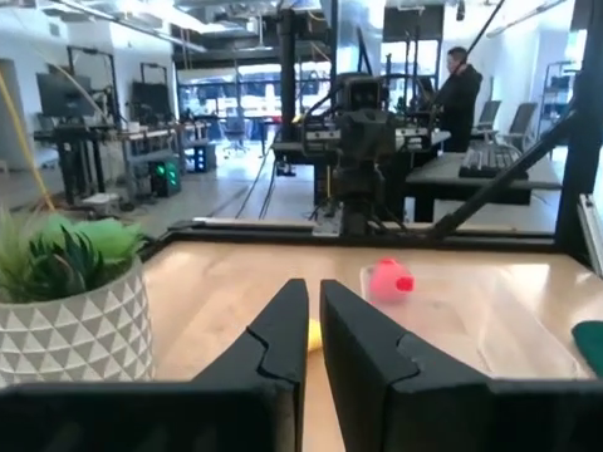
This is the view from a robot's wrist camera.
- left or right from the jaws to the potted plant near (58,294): left
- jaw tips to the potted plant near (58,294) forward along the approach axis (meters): 0.166
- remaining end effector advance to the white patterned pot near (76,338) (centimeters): 15.4
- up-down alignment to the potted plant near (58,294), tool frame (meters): 0.091 down
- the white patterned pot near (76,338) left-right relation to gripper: left
